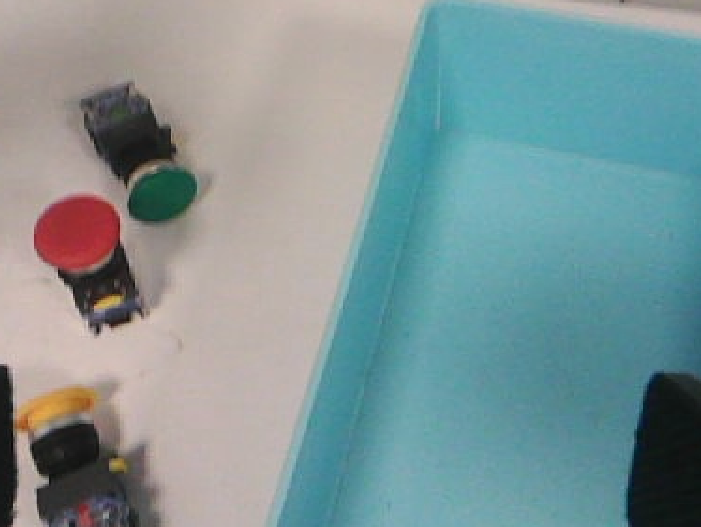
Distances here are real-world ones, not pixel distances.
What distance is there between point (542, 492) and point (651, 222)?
0.16 meters

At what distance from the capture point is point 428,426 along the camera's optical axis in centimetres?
44.1

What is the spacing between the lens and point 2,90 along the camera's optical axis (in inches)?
21.46

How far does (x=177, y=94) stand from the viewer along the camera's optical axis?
21.40 inches

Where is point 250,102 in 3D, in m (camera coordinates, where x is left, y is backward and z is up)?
(0.059, -0.540, 0.095)

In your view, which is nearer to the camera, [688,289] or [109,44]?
[688,289]

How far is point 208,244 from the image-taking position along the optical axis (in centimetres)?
49.5

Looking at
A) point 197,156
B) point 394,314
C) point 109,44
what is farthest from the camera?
point 109,44

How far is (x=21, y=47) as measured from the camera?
1.840ft

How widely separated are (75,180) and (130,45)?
0.10 metres

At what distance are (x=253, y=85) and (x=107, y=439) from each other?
0.733 feet

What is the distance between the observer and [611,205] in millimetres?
495

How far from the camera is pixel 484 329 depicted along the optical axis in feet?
1.52

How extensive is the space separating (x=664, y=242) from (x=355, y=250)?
0.653 feet

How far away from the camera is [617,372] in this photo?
0.45 m

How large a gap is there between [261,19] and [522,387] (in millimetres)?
280

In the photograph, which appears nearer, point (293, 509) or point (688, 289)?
point (293, 509)

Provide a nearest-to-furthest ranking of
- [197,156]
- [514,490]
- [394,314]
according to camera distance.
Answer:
1. [514,490]
2. [394,314]
3. [197,156]

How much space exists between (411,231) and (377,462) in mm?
124

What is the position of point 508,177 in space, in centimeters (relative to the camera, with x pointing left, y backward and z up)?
(-8.6, -50.4, 4.7)

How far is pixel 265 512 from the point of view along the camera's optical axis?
1.406ft

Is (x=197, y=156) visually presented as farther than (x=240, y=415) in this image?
Yes

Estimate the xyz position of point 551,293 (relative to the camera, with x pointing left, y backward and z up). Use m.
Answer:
(-0.102, -0.473, -0.015)
